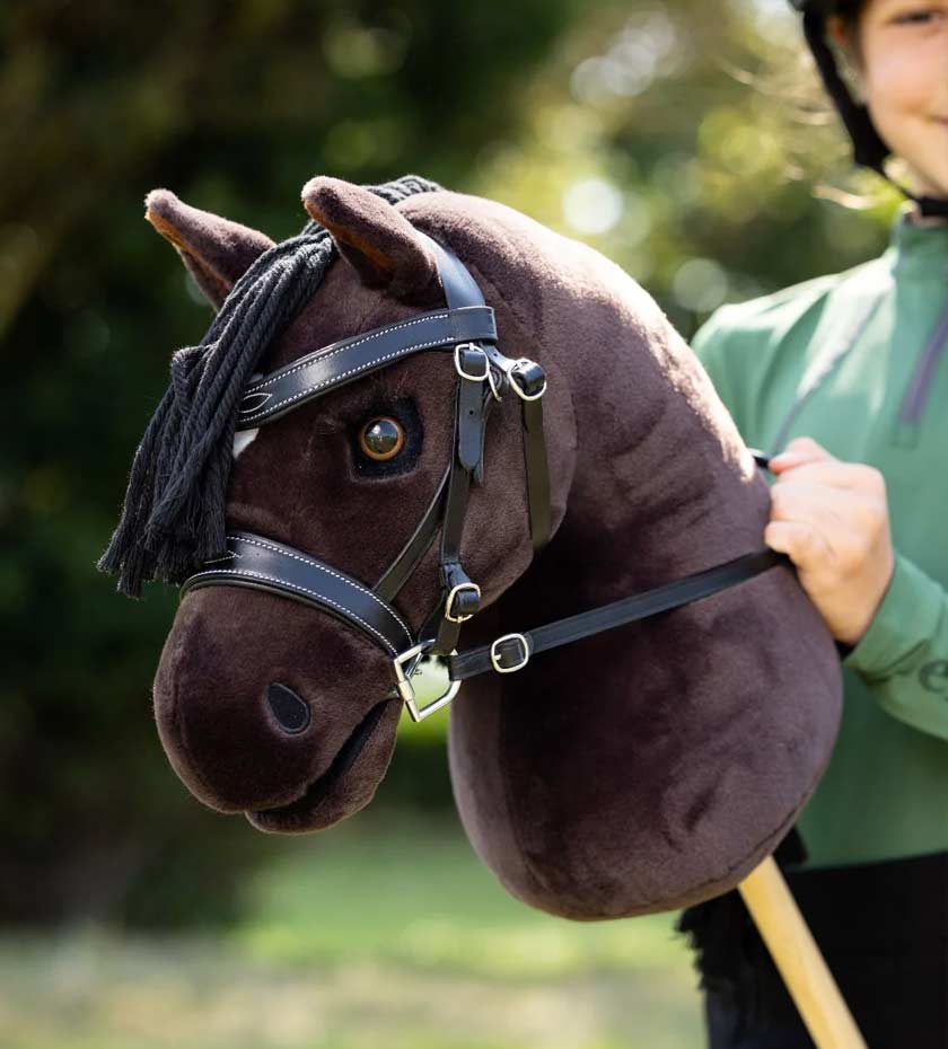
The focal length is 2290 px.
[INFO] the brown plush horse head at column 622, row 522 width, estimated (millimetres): 331
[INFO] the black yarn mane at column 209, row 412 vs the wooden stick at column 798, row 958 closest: black yarn mane
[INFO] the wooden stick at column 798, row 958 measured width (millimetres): 24
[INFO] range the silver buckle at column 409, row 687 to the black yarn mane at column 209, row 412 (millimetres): 161
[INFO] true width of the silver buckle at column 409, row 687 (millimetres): 32
